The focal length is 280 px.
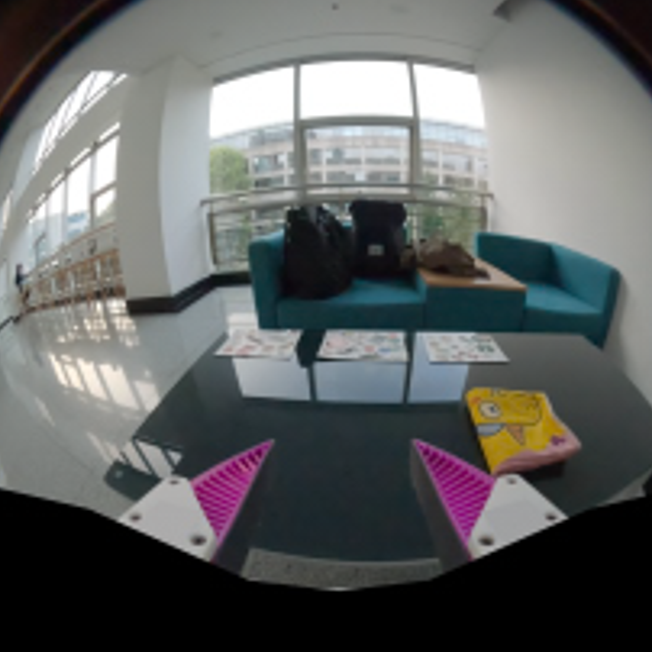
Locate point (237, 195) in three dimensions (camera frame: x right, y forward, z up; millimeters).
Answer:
(-1061, 2973, 1547)

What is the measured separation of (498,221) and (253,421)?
2.889 metres

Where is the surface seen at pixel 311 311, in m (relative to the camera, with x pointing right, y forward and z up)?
(-0.058, 1.123, 0.058)

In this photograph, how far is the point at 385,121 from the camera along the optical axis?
2.434 metres

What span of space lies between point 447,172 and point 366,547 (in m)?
3.224

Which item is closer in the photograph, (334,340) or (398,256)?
(334,340)

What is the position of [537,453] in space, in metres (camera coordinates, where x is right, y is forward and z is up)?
(0.309, 0.293, -0.186)

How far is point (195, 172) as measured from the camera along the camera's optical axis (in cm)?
264.1

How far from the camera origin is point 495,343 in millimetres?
663

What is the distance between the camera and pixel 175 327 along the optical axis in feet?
7.285

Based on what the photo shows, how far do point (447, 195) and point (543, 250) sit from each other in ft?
5.072

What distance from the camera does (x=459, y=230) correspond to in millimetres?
2733

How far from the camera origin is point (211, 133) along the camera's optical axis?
2740mm

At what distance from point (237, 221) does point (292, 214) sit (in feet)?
7.999

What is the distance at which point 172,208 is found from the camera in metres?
2.394

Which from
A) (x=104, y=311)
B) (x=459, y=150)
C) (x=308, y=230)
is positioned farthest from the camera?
(x=104, y=311)

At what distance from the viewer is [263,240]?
1070mm

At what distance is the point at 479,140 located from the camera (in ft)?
7.358

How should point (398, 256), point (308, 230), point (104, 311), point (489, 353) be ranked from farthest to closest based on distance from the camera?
point (104, 311), point (398, 256), point (308, 230), point (489, 353)

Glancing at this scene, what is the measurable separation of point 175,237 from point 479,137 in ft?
11.306

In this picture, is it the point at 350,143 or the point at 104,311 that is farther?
the point at 104,311

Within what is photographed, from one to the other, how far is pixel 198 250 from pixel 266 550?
3255 mm
